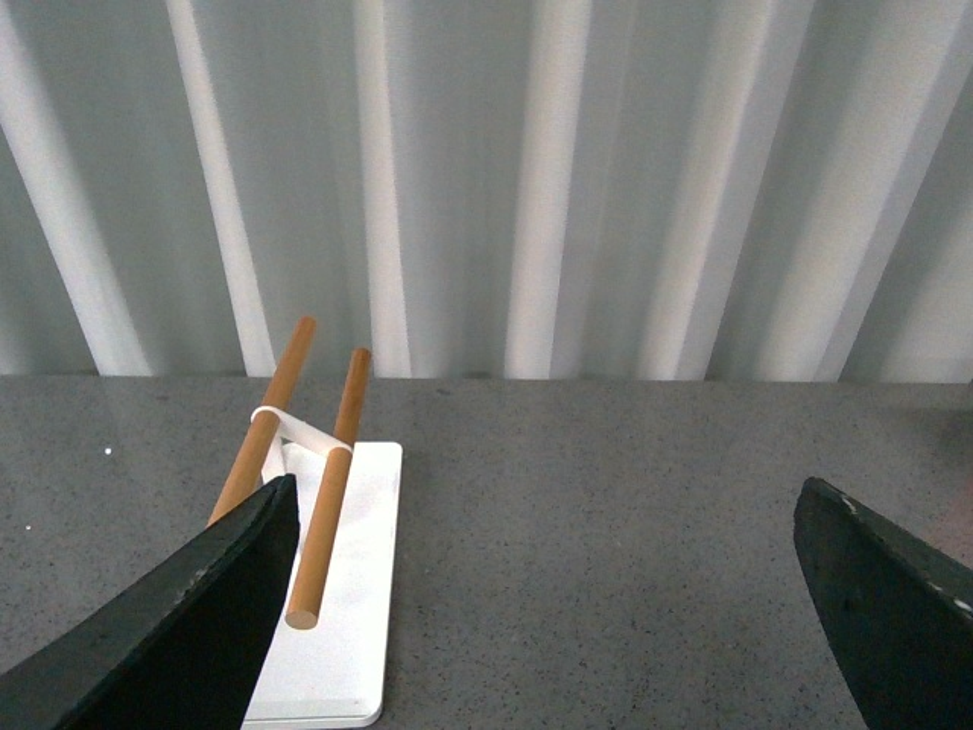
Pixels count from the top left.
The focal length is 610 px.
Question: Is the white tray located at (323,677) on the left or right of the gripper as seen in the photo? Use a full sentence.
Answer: The white tray located at (323,677) lies to the gripper's left.

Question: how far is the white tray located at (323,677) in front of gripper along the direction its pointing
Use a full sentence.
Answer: To be level with the white tray located at (323,677), the gripper must still advance 14.5 cm.

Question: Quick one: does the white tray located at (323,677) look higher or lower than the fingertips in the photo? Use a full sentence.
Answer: In the photo, the white tray located at (323,677) appears lower than the fingertips.

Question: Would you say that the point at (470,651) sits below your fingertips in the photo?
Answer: Yes.

